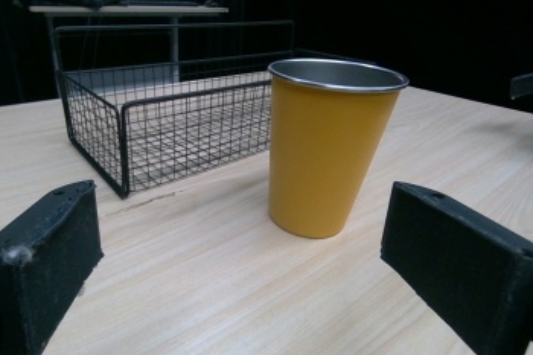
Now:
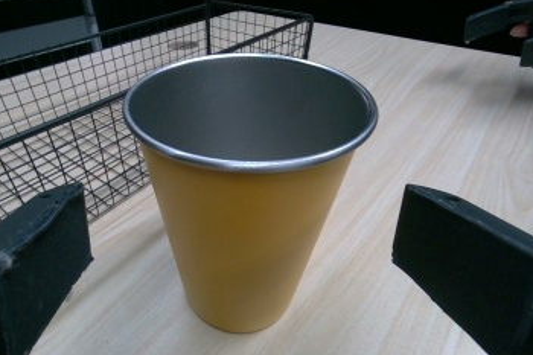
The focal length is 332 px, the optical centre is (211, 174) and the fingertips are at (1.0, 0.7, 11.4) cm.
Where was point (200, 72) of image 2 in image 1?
[304, 68]
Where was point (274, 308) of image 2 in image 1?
[329, 226]
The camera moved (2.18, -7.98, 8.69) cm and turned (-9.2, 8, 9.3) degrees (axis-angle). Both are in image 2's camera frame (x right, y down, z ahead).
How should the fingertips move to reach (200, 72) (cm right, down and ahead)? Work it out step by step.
In image 1: (304, 68)
Lens distortion: small
Corrected for the turn = (304, 68) rotated by (9.2, -8, -9.3) degrees = (237, -1)
Shift in y = -1 − 72 = -73 px
Pixels from centre = -1 − 174 = -175 px
Depth = (focal length × move down − pixels from centre × move ahead) / shift = (332 × (-7.98) − (-175) × 8.69) / (-73) = (-2649.36 − (-1520.75)) / (-73) = -1128.61 / (-73) = 15.5 cm
Right of the camera = (x − centre x) × depth / focal length = (200 − 211) × 15.5 / 332 = -0.5 cm
Down from the camera = (y − centre y) × depth / focal length = (72 − 174) × 15.5 / 332 = -4.8 cm
Offset = (right, down, depth) − fingertips = (-0.5, -4.8, 15.5) − (1.0, 0.7, 11.4) = (-1.5, -5.5, 4.1) cm
Between the fingers? no
